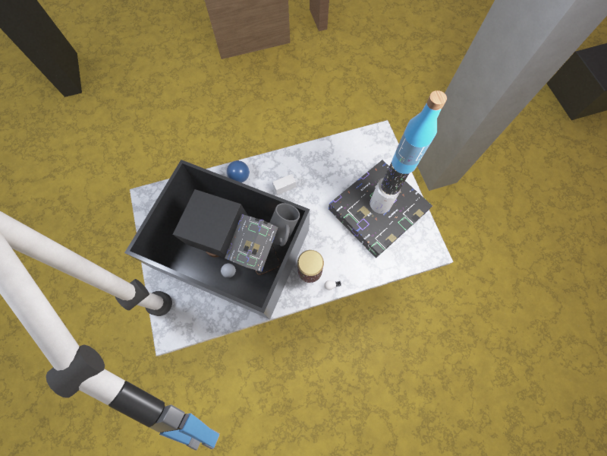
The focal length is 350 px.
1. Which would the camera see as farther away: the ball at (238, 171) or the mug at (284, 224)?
The ball.
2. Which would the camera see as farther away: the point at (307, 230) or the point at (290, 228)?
The point at (307, 230).
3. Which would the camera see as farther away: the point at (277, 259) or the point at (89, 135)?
The point at (89, 135).
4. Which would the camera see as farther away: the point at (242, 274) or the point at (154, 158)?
The point at (154, 158).
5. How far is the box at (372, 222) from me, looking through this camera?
Approximately 1073mm.
